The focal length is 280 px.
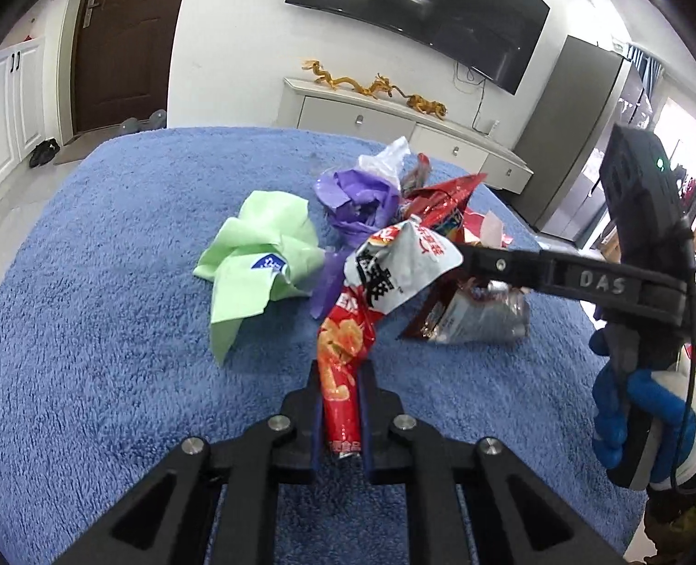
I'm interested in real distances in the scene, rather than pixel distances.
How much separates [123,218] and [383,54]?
1563mm

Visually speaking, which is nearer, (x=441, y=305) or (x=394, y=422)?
(x=394, y=422)

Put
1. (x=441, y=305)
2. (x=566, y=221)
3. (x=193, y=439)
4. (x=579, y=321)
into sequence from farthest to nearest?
(x=566, y=221) → (x=579, y=321) → (x=441, y=305) → (x=193, y=439)

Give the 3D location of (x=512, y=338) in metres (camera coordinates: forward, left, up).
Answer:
(0.176, -0.118, -0.039)

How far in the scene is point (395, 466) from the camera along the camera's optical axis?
63mm

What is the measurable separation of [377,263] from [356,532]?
0.117 metres

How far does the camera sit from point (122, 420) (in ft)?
0.268

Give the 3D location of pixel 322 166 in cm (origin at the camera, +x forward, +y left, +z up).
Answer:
(28.1, 2.7, 12.2)

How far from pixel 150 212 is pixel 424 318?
20.5 centimetres

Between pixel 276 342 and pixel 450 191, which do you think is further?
pixel 450 191

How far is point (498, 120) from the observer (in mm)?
1633

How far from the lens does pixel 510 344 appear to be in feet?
0.602

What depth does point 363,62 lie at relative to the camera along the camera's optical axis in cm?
115.5

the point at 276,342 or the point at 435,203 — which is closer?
the point at 276,342

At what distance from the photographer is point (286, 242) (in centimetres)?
13.8

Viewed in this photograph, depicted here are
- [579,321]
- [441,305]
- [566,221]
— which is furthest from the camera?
[566,221]

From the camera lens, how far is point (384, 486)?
0.328 ft

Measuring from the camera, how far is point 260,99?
117.6 centimetres

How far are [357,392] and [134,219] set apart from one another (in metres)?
0.192

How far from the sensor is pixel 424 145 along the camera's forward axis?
137.5 cm

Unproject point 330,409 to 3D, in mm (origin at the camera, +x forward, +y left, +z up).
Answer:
(93, 6, -45)

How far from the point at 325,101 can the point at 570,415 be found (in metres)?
1.283

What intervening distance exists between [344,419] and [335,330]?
0.037 meters
